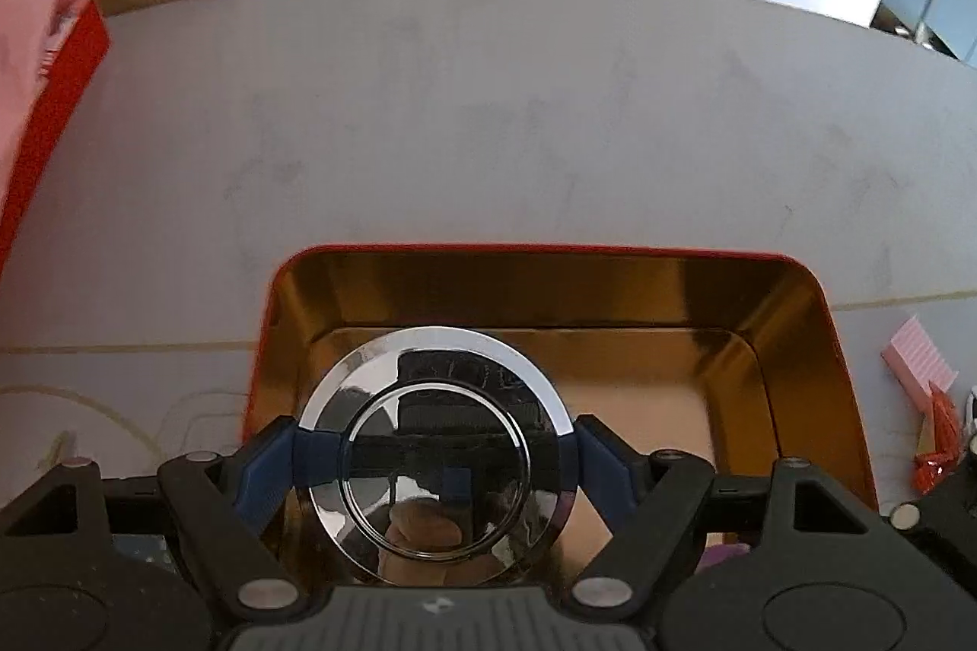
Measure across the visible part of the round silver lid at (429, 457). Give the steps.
Real span ≈ 5.7 cm
Opposite edges: (339, 465), (574, 445)
Apparent span = √((574 - 339)² + (465 - 445)²) = 236 px
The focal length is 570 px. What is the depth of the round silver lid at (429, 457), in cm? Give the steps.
Depth = focal length · real span / apparent span = 570 · 5.7 / 236 = 13.8 cm
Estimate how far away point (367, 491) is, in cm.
12.8
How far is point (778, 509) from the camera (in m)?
0.071
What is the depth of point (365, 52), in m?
0.332
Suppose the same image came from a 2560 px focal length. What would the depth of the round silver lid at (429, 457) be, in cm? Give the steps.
Depth = focal length · real span / apparent span = 2560 · 5.7 / 236 = 61.8 cm
